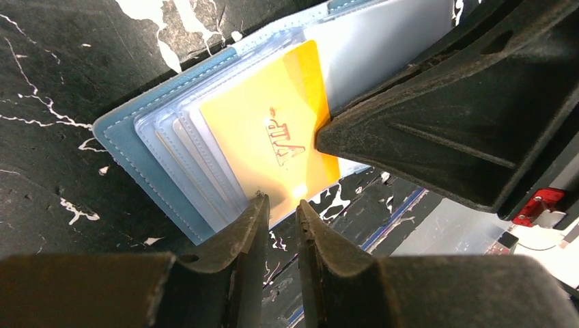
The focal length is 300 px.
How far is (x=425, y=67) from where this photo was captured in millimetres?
118

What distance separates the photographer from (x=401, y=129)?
0.399ft

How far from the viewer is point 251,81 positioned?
0.116 metres

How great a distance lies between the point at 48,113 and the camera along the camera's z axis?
0.305 ft

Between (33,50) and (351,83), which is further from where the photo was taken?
(351,83)

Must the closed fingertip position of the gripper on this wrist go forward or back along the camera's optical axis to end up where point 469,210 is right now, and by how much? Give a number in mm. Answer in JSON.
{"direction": "forward", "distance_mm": 248}

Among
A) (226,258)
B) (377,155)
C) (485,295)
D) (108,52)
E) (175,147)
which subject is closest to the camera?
(485,295)

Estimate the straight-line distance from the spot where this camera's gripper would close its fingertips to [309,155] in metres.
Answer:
0.028

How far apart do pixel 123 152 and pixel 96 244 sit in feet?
0.149

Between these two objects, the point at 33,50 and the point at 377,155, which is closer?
the point at 33,50

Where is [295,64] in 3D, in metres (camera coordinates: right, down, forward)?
(0.005, -0.042, 0.121)

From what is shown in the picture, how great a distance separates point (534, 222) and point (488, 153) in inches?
1.19

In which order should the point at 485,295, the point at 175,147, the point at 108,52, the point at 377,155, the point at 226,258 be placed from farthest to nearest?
the point at 377,155
the point at 175,147
the point at 108,52
the point at 226,258
the point at 485,295

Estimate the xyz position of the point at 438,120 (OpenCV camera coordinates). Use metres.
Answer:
(0.060, -0.018, 0.115)

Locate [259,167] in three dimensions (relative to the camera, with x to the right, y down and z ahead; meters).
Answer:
(-0.011, 0.000, 0.139)

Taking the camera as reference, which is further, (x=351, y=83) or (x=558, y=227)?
(x=351, y=83)

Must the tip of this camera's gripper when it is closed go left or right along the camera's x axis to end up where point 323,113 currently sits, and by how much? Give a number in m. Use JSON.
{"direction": "right", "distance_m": 0.021}

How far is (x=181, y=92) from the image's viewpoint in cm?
10.9

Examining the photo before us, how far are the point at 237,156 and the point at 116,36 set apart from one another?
0.203 ft

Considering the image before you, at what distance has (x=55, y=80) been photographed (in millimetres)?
90

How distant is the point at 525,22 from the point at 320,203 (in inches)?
5.45

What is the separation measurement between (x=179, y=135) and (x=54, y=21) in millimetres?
49

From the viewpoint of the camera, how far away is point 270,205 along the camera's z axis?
155 millimetres

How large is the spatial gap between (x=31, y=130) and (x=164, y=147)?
0.040 meters

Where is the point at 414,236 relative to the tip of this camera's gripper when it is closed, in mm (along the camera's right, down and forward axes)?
(146, 59, 175)

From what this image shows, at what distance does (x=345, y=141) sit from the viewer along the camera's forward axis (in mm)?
136

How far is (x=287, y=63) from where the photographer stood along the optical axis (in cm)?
11.9
